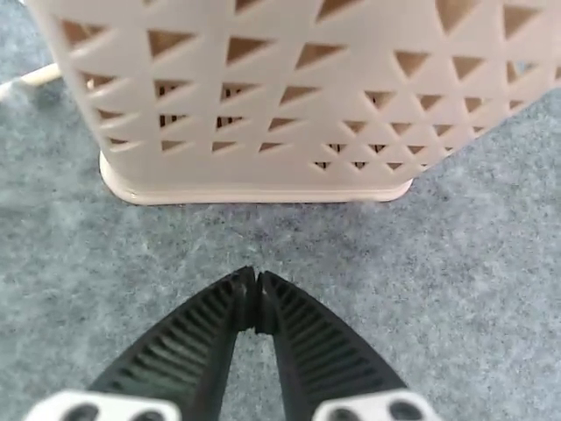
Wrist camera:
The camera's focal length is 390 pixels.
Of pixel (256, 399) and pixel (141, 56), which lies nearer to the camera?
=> pixel (141, 56)
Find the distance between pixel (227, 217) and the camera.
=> 16.8 cm
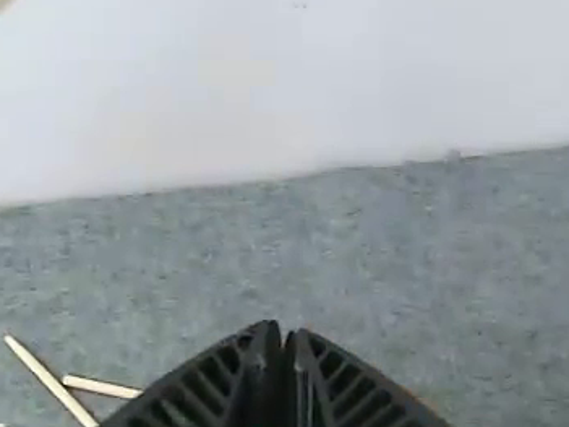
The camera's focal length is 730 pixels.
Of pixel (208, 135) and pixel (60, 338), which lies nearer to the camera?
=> pixel (60, 338)
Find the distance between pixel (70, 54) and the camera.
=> 48.6 cm
